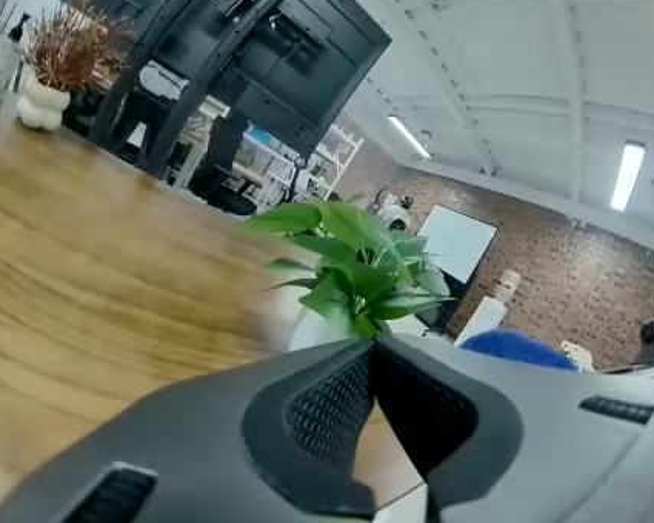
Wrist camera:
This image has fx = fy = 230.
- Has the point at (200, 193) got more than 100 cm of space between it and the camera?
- Yes
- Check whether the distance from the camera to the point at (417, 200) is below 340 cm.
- No
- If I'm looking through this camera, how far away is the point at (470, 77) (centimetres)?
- 181 cm.
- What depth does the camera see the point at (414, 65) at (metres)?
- 2.11 m, roughly.
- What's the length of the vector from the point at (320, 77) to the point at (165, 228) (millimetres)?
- It comes to 769 mm.
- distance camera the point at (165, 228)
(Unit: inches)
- Close to 13 in.
